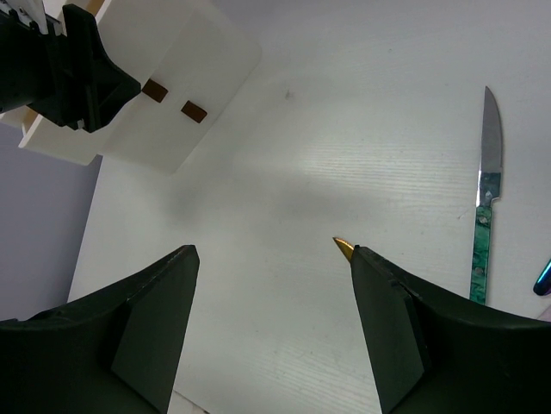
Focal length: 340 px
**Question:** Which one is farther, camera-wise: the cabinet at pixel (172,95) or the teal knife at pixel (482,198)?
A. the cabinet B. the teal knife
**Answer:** A

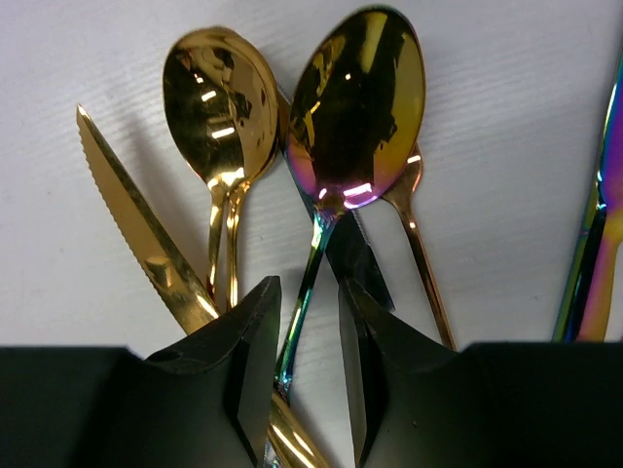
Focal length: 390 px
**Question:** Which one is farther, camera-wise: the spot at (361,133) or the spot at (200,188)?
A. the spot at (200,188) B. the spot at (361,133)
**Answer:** A

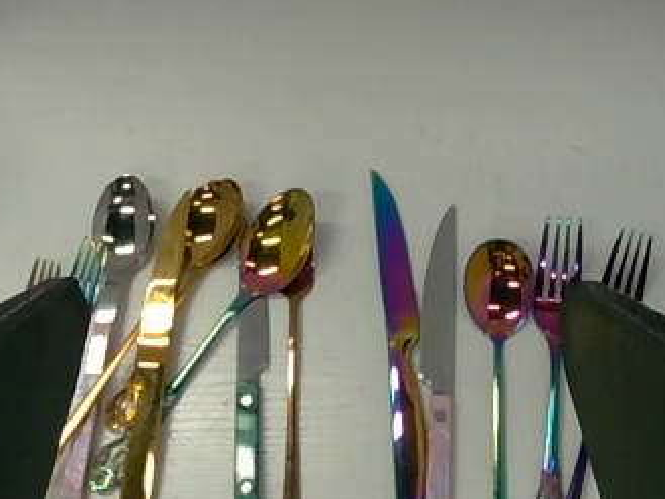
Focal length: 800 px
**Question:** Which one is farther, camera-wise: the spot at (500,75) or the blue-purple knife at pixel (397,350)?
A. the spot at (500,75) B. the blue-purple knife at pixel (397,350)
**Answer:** A

